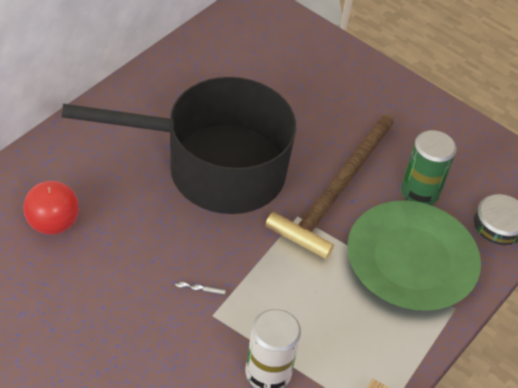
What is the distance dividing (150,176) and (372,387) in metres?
0.519

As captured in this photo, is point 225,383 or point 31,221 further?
point 31,221

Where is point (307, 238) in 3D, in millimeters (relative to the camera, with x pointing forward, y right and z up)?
(1558, 76, -70)

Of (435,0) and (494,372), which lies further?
(435,0)

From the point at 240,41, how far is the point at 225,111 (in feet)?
0.734

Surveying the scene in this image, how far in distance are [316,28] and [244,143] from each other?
33.9 cm

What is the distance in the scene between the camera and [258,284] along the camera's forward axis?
152.5 cm

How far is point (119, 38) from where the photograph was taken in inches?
68.53

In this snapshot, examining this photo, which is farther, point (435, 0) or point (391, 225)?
point (435, 0)

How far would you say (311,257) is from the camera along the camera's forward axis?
1.566 metres

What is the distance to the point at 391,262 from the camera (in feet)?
5.149

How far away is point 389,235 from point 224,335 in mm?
326

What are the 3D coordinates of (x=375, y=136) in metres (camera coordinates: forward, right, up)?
(1.709, 0.199, 0.099)

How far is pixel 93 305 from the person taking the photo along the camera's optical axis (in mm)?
1476

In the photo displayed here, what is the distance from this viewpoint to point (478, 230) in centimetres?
162.0

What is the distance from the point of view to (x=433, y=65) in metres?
2.885

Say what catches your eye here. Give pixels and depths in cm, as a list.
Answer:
- hammer [329, 196]: 161.6 cm
- pot [222, 138]: 170.3 cm

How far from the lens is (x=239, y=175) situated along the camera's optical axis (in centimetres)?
153.0
